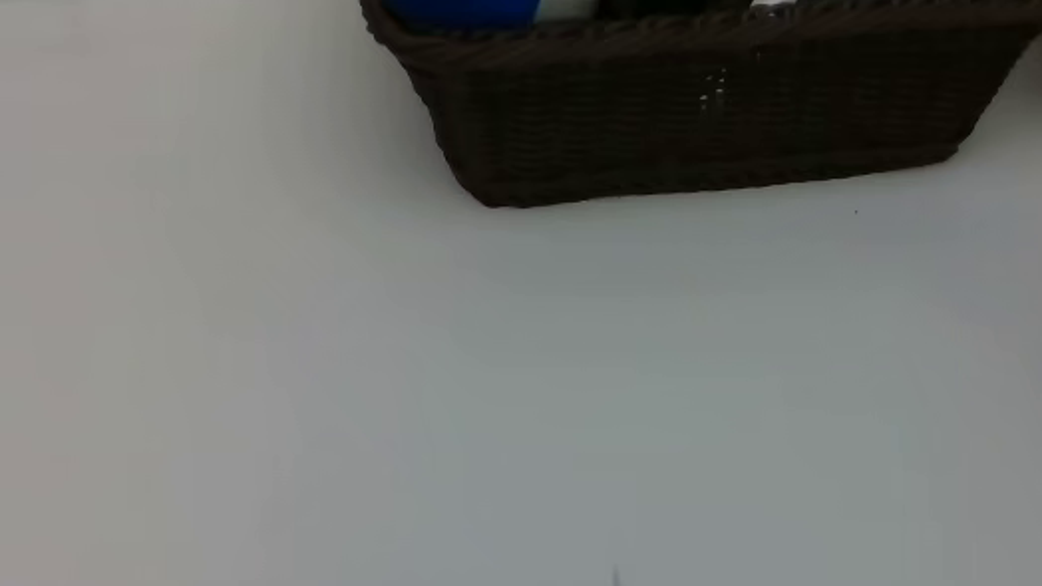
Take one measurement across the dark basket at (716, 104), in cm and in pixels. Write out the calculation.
True size ≈ 25.2 cm
Edges: (408, 76), (1007, 76)
Apparent size = 1007 - 408 = 599 px
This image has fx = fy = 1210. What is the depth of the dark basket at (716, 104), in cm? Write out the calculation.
Depth = focal length × true size / apparent size = 1210 × 25.2 / 599 = 50.9 cm
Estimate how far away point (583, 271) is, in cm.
51.4
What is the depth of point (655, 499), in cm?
44.2
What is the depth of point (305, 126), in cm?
55.7
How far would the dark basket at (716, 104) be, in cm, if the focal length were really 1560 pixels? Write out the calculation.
Depth = focal length × true size / apparent size = 1560 × 25.2 / 599 = 65.6 cm
